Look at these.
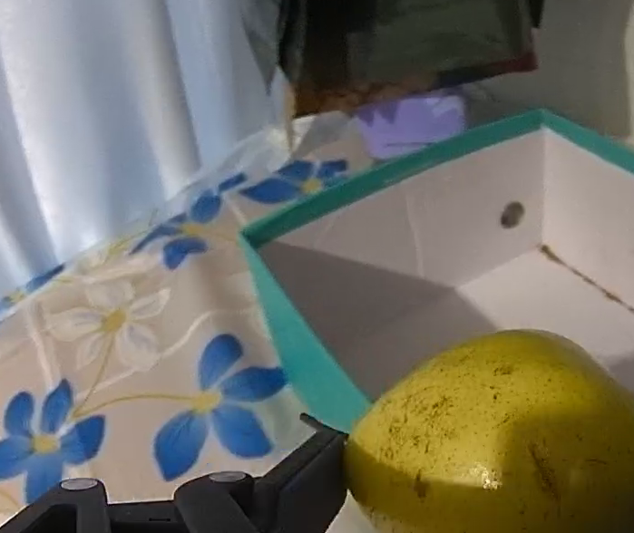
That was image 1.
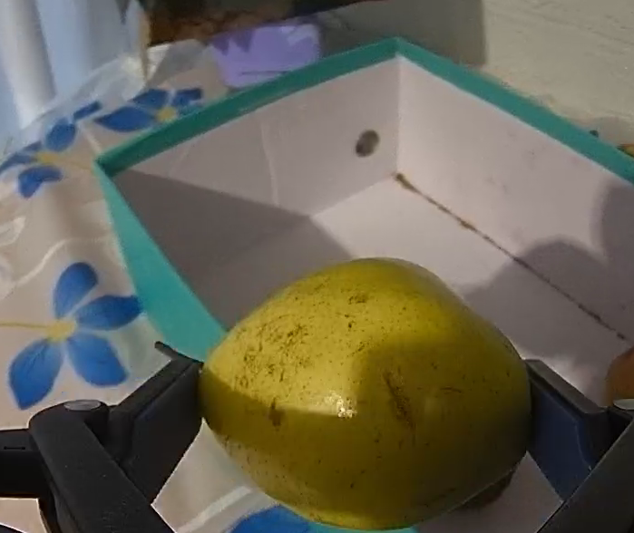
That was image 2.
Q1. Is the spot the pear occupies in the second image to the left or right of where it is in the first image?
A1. left

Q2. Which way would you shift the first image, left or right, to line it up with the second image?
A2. left

